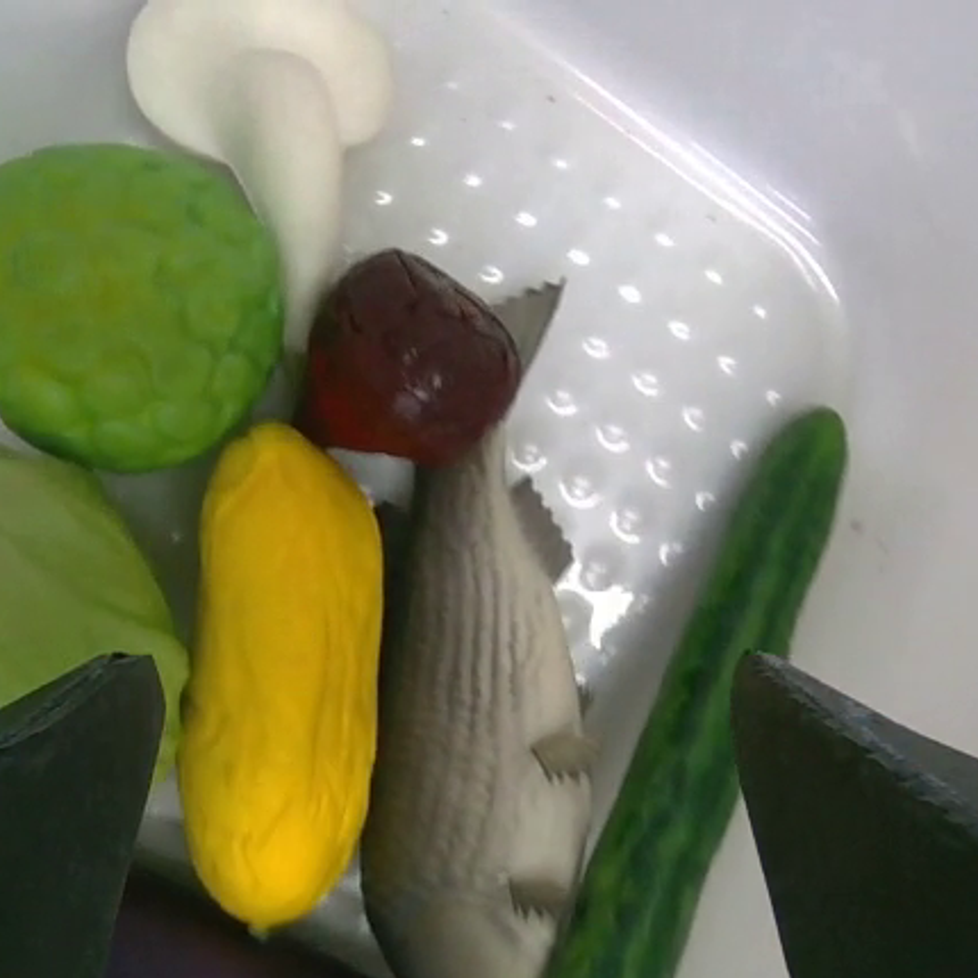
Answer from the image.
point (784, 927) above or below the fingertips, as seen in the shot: below
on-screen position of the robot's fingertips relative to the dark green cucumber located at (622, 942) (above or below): above
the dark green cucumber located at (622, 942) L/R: right
